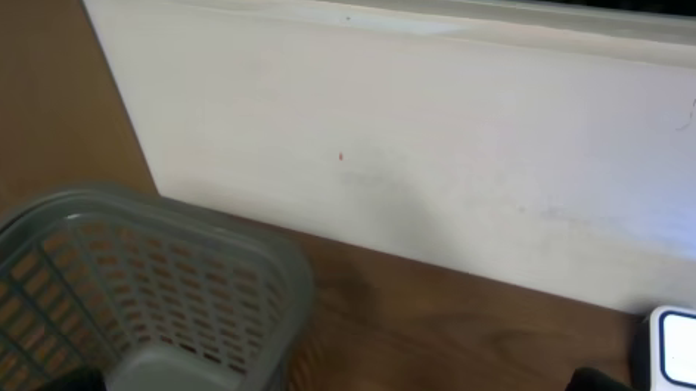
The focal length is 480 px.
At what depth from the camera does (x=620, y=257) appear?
0.617 metres

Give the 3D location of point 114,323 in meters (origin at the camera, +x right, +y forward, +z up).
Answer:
(-0.279, 0.552, -0.153)

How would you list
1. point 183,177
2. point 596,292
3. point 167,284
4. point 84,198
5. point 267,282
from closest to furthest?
1. point 267,282
2. point 84,198
3. point 167,284
4. point 596,292
5. point 183,177

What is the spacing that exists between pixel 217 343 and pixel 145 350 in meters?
0.125

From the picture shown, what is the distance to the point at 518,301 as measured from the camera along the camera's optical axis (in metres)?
0.687

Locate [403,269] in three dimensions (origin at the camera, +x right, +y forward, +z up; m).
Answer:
(0.084, 0.735, -0.114)

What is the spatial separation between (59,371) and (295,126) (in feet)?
1.323

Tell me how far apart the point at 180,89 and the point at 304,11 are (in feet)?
0.773

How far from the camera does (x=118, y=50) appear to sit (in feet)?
2.171

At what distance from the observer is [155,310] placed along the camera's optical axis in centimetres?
54.6

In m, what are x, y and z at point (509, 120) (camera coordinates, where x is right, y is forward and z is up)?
(0.179, 0.544, 0.083)

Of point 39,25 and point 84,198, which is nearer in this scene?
point 84,198

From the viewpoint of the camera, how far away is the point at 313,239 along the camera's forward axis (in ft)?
2.564

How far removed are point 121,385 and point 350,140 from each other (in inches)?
16.71

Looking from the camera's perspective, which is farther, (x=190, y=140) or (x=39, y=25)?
(x=190, y=140)

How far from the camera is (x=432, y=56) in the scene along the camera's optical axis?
526mm

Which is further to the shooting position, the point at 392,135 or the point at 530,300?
the point at 530,300

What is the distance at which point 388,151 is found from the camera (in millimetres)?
628

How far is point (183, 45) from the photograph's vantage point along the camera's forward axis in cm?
62.0

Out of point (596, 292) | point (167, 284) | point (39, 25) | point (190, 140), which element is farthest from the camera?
point (190, 140)

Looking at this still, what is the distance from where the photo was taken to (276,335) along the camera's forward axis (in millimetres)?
335

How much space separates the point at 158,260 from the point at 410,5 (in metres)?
0.376

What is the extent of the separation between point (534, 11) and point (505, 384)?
1.423 ft
